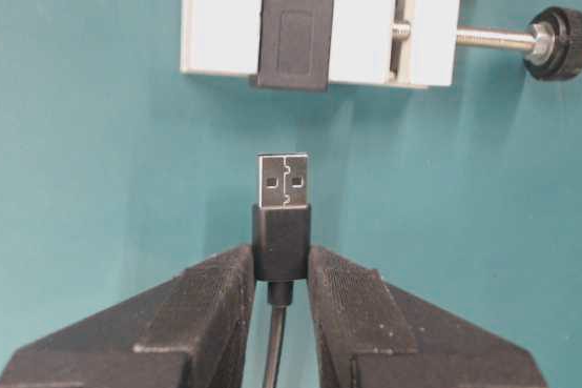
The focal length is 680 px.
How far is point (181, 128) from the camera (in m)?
0.227
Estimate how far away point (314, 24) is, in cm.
20.9
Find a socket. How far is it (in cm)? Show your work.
Position in the image: (294, 43)
Edge pixels: (260, 41), (330, 46)
Apparent span = √((330 - 260)² + (46 - 41)²) = 70 px
True span ≈ 2.2 cm
Depth = focal length · true span / apparent span = 680 · 2.2 / 70 = 21.4 cm
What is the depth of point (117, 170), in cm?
22.6
